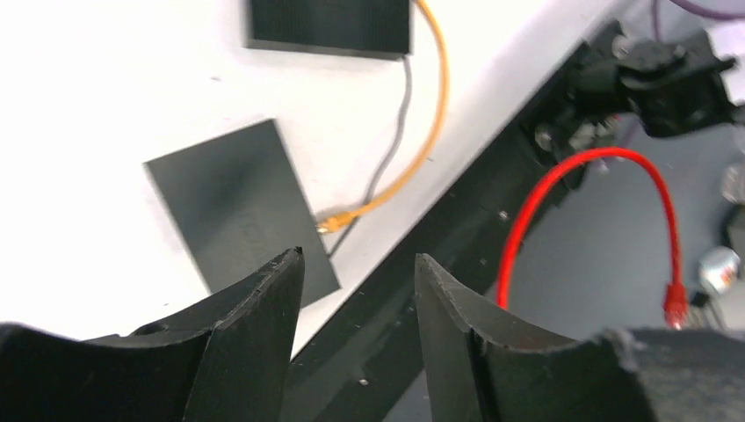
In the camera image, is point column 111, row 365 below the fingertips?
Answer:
Yes
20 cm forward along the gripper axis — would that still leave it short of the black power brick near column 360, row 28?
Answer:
Yes
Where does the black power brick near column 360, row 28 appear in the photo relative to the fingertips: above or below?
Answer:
Above
